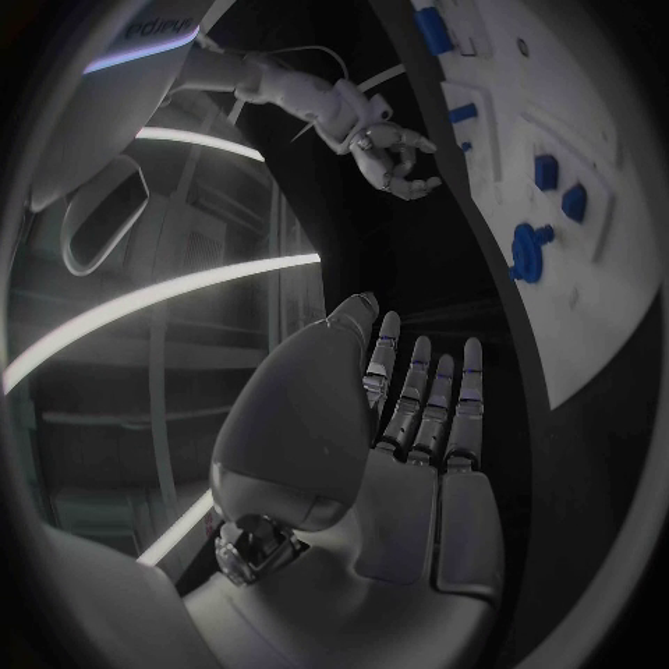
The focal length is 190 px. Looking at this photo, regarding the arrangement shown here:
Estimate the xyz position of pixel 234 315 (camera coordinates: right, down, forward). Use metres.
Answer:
(-1.272, -0.197, 2.137)

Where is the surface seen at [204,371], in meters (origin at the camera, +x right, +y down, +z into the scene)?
(-1.503, 0.325, 1.806)

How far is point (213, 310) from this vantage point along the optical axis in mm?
1969

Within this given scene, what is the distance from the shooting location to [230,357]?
6.680 ft

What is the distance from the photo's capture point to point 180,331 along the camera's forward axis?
5.446 feet

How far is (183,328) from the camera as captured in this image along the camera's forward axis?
168.6 centimetres

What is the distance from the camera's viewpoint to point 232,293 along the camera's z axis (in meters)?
2.133

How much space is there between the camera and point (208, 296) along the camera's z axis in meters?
1.933

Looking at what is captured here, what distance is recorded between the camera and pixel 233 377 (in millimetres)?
2051

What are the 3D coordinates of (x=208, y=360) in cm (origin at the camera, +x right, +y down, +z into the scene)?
(-146.4, 22.6, 184.4)

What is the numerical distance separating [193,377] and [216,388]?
29.9 cm

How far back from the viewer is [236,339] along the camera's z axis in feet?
6.964

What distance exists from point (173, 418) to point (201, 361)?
23.59 inches

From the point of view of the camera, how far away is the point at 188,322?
1.744m
